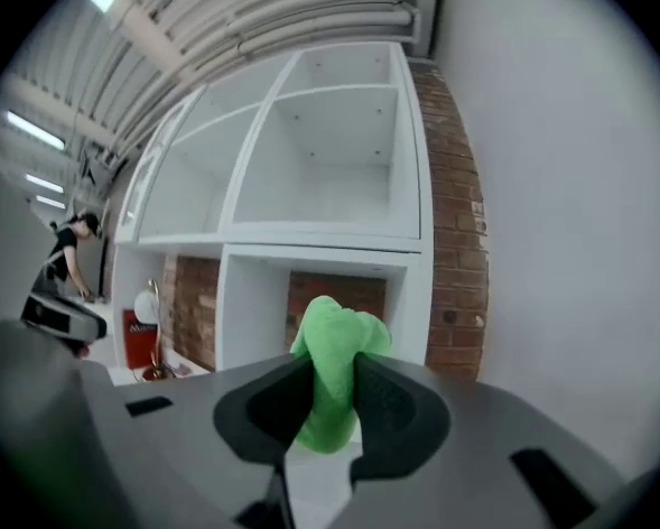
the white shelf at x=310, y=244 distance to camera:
0.214 metres
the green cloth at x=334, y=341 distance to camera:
0.095 metres
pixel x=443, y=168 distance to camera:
0.486 metres
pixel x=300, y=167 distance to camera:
0.459 metres
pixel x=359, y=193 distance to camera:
0.467 metres
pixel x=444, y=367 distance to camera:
0.403 metres
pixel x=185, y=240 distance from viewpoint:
0.272 metres
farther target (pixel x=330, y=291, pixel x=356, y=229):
pixel x=330, y=291
